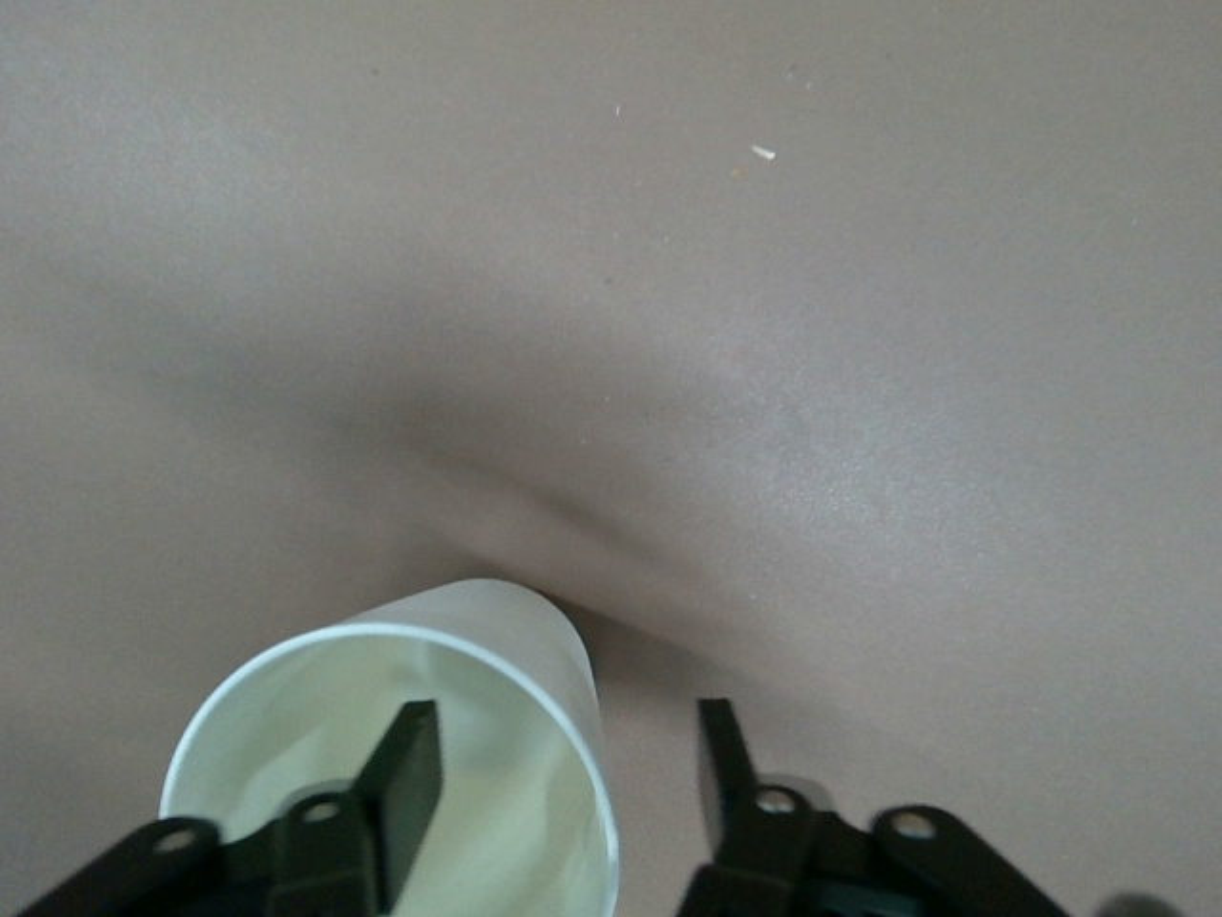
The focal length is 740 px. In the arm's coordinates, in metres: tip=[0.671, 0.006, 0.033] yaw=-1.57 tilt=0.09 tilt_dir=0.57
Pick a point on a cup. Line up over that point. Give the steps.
Cup: pixel (478, 763)
Going straight down, the gripper lands at: (579, 680)
Error right in the picture: about -0.026 m
Error up in the picture: about -0.020 m
Picture right, in the arm's axes = (cos(yaw), sin(yaw)) = (cos(-1.57), sin(-1.57)) = (0.001, -1.000)
Picture up, in the arm's axes = (-sin(yaw), cos(yaw)) = (1.000, 0.001)
Move = error right * picture right + error up * picture up = -0.026 * (0.001, -1.000) + (-0.020) * (1.000, 0.001) = (-0.020, 0.026) m
Goal = tip + move = (0.671, 0.006) + (-0.020, 0.026) = (0.651, 0.032) m
Distance to move = sqrt((-0.020)^2 + 0.026^2) = 0.033 m
Already lined up (within 0.02 m)? 0.033 >= 0.02, so no
